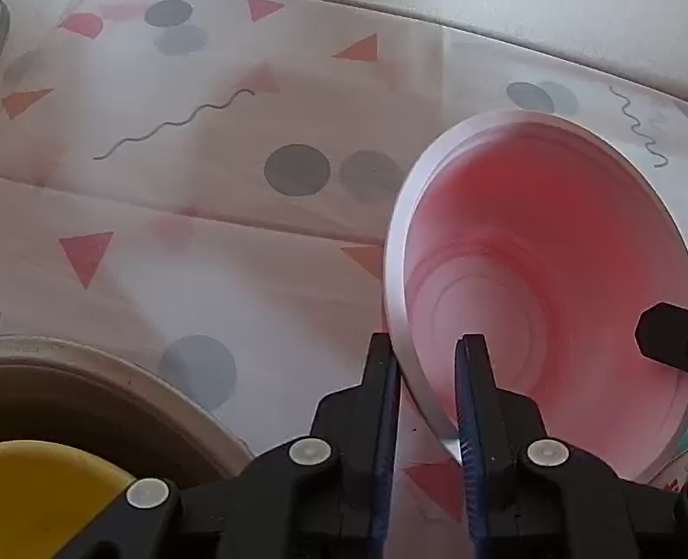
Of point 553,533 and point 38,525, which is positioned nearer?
point 553,533

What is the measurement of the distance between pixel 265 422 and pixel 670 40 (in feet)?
1.211

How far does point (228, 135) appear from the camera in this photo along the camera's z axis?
24.7cm

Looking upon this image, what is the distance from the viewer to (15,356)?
0.137 m

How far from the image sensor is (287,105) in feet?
0.856

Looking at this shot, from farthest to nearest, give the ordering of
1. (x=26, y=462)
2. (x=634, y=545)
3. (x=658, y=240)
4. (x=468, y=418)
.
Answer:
1. (x=658, y=240)
2. (x=26, y=462)
3. (x=468, y=418)
4. (x=634, y=545)

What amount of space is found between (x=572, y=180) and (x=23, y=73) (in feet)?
0.981

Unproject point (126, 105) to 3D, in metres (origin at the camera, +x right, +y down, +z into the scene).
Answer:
(-0.117, -0.087, 0.250)

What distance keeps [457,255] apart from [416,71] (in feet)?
0.487

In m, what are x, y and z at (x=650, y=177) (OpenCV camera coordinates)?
(0.177, -0.056, 0.265)

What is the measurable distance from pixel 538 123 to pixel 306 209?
0.114 meters

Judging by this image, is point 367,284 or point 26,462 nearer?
point 26,462

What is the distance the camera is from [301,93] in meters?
0.266

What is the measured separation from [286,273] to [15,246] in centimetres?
12.9

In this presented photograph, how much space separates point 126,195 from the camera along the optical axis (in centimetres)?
22.7

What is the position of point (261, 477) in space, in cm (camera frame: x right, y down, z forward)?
(-1.4, 3.2, 8.0)

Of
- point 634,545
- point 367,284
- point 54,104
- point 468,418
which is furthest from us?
point 54,104

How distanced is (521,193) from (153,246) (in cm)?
15.1

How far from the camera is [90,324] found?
19.8 centimetres

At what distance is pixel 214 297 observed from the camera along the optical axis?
0.209 metres

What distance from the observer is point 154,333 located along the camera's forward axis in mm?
199

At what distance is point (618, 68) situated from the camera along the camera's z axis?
1.101 feet

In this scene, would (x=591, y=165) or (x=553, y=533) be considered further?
(x=591, y=165)
